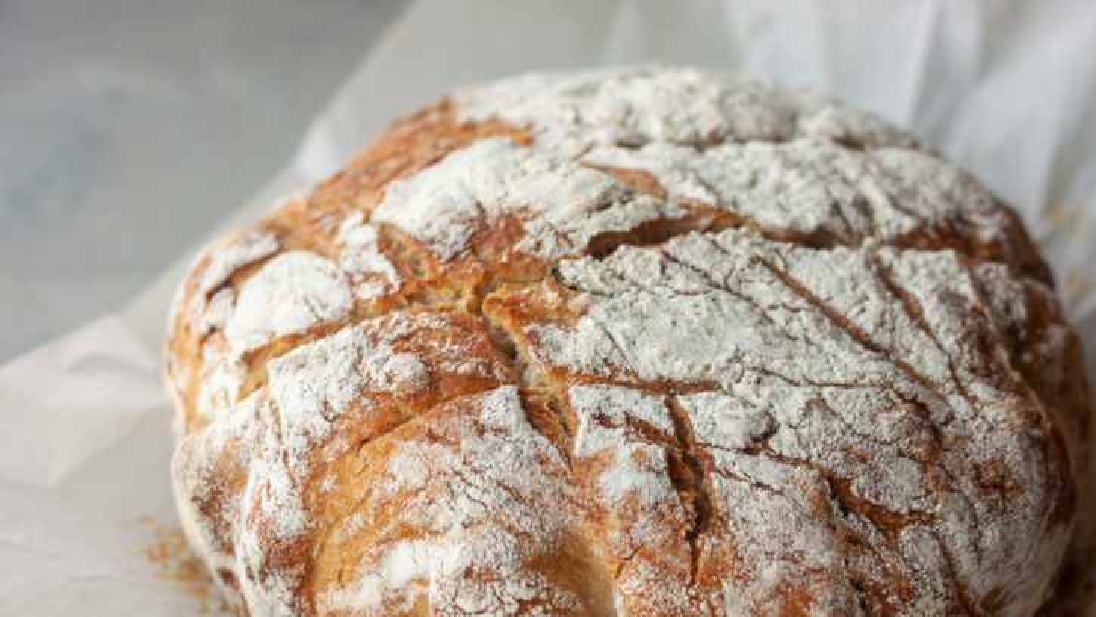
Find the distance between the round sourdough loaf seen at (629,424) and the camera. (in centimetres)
45.0cm
